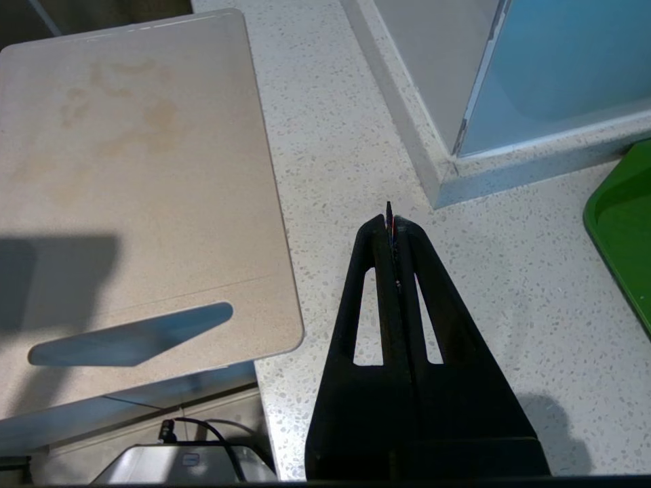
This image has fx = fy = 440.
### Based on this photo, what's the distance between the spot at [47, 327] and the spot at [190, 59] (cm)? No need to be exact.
Looks like 28 centimeters.

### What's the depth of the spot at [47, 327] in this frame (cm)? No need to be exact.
Approximately 33 centimeters.

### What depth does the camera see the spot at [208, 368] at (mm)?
The spot at [208, 368] sits about 311 millimeters away.

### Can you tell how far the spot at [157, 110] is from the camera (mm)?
It's 414 millimeters away.

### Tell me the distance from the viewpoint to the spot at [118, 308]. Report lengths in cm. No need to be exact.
33 centimeters, roughly.

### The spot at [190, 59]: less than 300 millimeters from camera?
No

